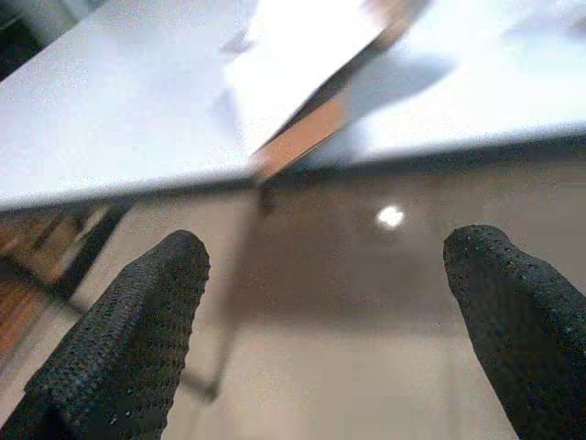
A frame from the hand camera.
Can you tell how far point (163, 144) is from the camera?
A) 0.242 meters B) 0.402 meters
A
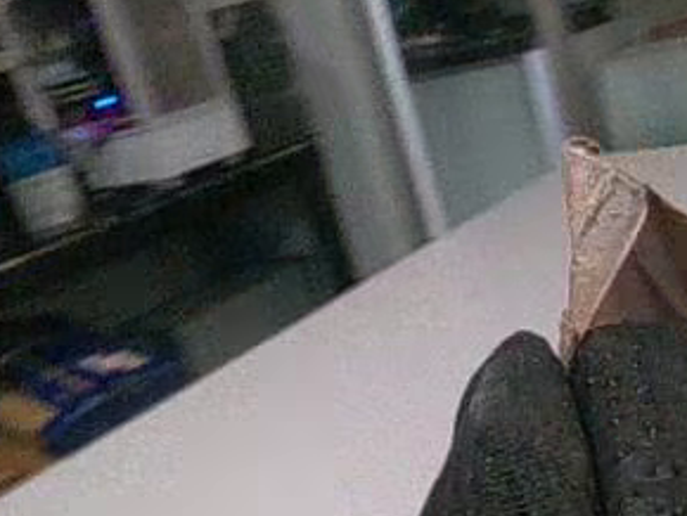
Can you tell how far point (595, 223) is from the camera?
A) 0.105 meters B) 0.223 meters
A
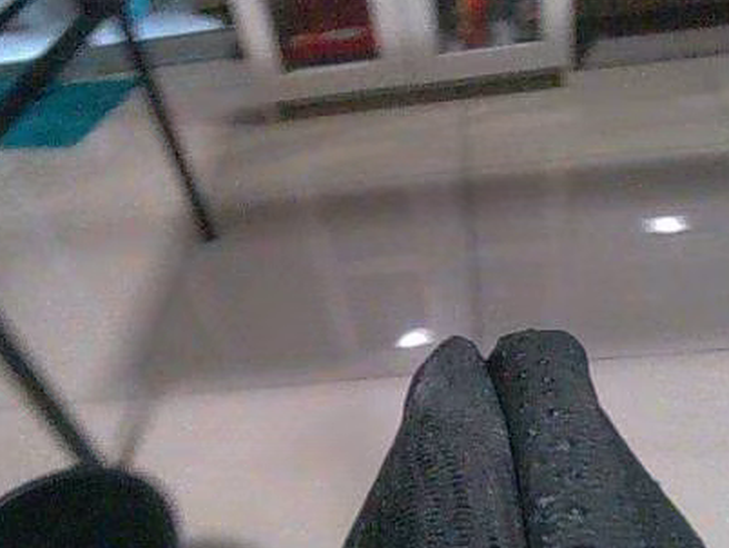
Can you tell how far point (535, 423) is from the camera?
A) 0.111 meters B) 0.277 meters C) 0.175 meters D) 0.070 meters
D
